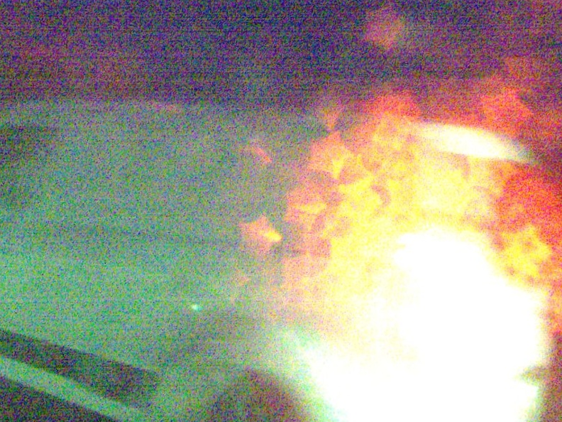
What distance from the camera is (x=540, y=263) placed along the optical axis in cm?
246

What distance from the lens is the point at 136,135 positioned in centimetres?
340

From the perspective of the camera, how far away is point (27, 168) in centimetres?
366

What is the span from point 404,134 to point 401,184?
0.67 feet

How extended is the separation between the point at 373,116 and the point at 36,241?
1.86m

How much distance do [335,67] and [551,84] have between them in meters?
0.83

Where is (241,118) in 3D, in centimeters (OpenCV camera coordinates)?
(-18, -41, 317)

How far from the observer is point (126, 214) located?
3233 mm

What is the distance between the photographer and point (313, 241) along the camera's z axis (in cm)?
285

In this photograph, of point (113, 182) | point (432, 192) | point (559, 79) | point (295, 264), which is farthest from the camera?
point (113, 182)

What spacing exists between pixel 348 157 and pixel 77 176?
1.47 meters

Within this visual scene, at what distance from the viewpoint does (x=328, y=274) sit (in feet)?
9.03

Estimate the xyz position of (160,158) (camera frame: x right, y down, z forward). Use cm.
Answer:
(-55, -23, 318)

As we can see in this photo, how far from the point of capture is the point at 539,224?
248 cm

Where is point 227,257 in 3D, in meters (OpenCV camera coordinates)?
(-0.23, 0.19, 3.00)

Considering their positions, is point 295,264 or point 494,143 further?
point 295,264

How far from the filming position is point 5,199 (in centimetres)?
375

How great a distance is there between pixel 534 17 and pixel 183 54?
148cm

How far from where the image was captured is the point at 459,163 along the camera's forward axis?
2640 millimetres

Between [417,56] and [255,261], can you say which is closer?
[417,56]

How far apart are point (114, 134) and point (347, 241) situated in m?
1.39

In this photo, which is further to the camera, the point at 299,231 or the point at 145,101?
the point at 145,101

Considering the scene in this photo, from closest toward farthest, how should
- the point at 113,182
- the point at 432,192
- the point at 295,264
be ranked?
the point at 432,192 → the point at 295,264 → the point at 113,182
